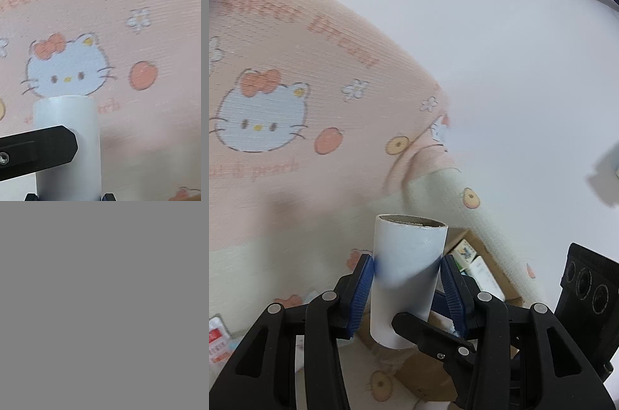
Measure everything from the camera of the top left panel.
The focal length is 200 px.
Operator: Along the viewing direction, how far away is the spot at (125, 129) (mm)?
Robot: 478 mm.
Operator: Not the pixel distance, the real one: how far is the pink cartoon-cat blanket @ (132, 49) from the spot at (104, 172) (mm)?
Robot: 282 mm.
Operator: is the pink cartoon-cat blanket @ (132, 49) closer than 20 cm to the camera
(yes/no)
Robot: No.
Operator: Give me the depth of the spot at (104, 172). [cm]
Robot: 43.3 cm.
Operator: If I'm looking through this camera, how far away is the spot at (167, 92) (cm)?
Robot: 46.9 cm.
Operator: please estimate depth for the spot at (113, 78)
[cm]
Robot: 45.7 cm.
